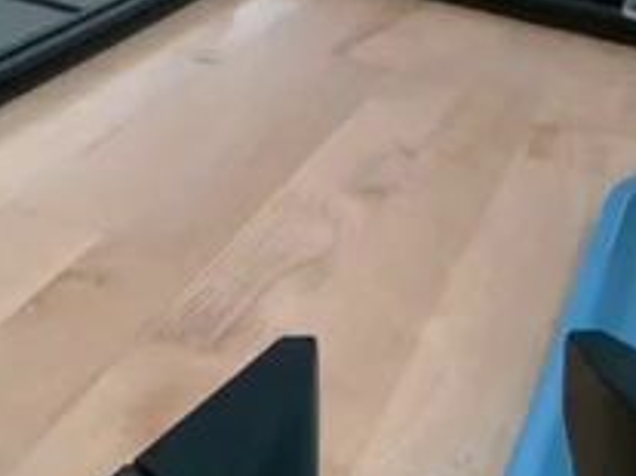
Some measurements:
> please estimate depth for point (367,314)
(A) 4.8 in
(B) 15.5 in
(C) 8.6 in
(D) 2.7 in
(B) 15.5 in
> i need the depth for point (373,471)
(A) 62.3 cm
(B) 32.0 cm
(B) 32.0 cm
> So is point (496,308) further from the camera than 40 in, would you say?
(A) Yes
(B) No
(B) No
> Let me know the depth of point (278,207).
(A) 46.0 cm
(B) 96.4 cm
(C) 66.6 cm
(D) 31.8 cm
(A) 46.0 cm
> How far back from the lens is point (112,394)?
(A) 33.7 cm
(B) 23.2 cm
(A) 33.7 cm
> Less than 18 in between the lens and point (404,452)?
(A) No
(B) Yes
(B) Yes
